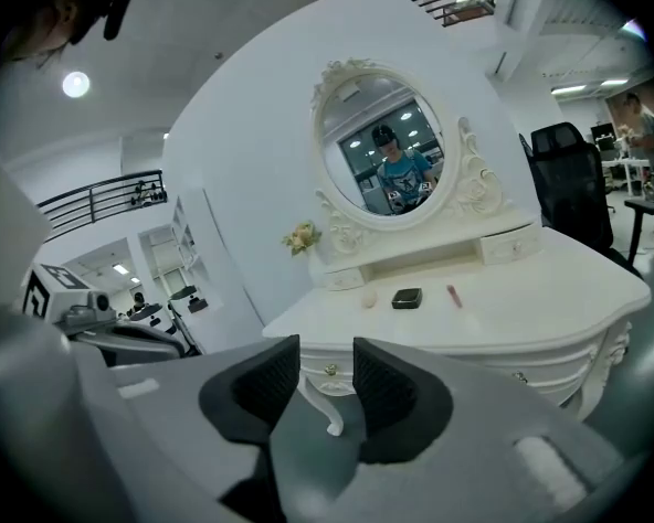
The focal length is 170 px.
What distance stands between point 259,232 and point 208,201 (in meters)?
0.854

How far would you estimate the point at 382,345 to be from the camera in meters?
0.092

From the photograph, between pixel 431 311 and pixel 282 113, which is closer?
pixel 431 311

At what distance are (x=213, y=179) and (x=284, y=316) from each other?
4.420 ft

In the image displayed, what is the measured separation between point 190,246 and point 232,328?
0.896 meters

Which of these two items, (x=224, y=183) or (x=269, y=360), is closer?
(x=269, y=360)

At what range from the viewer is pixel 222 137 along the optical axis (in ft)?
3.098

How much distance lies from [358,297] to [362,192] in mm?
408

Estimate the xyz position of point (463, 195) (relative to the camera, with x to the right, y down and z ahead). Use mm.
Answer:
(430, -204, 418)

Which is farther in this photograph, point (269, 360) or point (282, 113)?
point (282, 113)

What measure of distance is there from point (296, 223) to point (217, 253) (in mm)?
1002

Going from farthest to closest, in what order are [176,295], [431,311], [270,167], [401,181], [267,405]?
[176,295], [270,167], [401,181], [431,311], [267,405]

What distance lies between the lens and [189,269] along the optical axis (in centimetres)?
175.2

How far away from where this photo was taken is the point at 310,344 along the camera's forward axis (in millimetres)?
387

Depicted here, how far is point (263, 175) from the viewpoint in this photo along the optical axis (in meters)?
0.866

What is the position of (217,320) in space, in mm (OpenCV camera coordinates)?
(-983, 535, 1294)

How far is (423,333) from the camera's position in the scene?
26.9 cm

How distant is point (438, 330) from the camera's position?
0.847ft

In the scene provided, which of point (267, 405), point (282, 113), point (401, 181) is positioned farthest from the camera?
point (282, 113)

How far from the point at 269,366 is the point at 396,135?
2.317ft

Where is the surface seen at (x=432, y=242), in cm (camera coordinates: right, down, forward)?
(31.5, -5.6, 44.8)

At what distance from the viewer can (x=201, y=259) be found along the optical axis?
1.279m

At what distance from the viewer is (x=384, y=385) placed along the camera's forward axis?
0.072 metres
